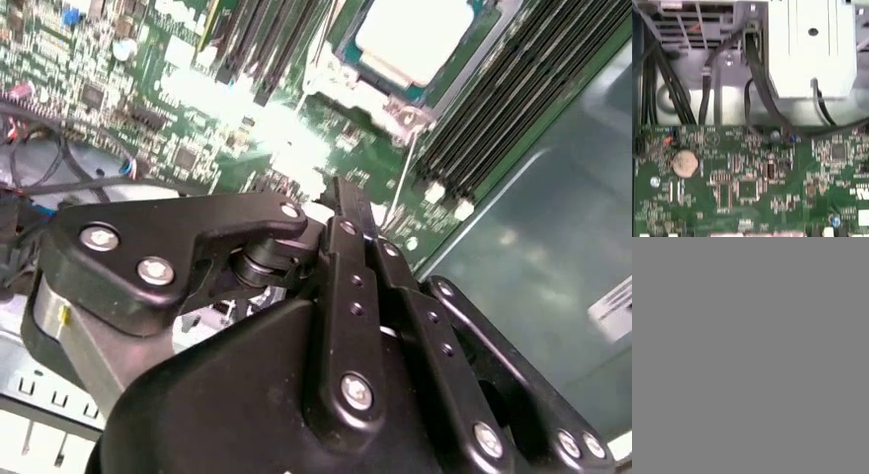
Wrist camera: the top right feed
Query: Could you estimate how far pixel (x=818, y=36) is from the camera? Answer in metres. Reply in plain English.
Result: The camera sees pixel (x=818, y=36) at a depth of 0.163 metres.
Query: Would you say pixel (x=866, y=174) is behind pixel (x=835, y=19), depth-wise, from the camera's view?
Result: yes
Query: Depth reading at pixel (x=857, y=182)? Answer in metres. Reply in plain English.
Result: From the viewpoint of this photo, pixel (x=857, y=182) is 0.241 metres away.
